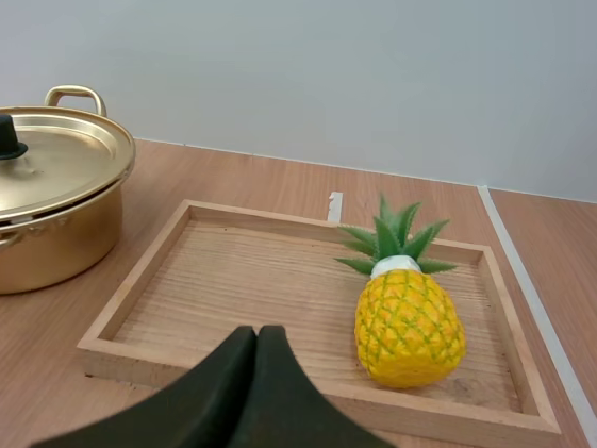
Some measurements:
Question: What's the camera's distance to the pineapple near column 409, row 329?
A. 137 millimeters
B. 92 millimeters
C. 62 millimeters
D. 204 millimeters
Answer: D

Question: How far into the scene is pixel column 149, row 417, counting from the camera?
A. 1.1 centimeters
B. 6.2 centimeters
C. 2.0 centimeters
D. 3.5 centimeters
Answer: B

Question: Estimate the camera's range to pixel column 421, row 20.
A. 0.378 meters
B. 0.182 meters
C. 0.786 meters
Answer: A

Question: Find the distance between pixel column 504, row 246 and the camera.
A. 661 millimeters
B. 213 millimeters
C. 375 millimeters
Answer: C

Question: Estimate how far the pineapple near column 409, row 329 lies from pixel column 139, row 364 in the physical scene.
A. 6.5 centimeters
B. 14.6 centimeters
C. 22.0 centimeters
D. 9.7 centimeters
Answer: B

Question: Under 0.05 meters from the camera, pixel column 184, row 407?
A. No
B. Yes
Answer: A

